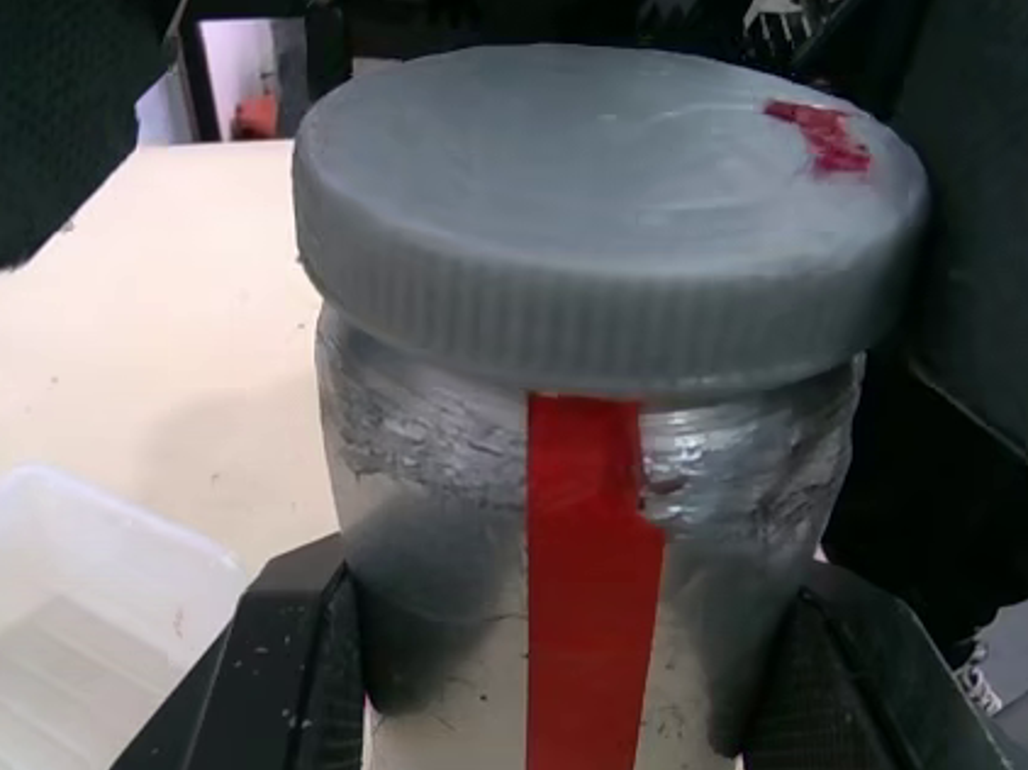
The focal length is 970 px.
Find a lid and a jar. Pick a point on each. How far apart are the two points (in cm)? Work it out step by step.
Lid: at (563, 218), depth ≈ 6.1 cm
Jar: at (607, 271), depth ≈ 5.7 cm
Difference in the image plane ≈ 0.5 cm
Depth difference = 6.1 − 5.7 = 0.4 cm
Straight-line distance = √(difference in the image plane² + depth difference²) = √(0.5² + 0.4²) = 0.6 cm
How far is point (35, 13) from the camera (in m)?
0.062
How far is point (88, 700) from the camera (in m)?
0.279
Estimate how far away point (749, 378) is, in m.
0.061
